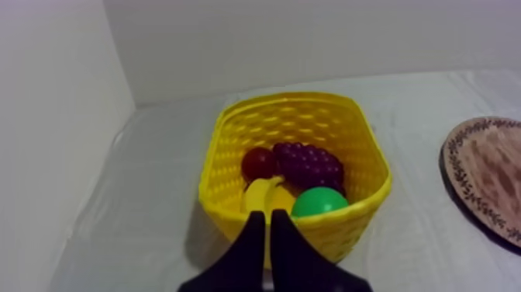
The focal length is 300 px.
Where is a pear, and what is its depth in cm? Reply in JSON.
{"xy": [318, 203], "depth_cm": 31.1}
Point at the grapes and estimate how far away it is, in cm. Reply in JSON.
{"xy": [308, 164], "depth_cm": 37.2}
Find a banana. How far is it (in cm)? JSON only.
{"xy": [262, 194], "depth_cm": 37.8}
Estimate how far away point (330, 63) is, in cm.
64.2
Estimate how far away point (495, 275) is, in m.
0.234
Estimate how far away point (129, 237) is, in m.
0.381
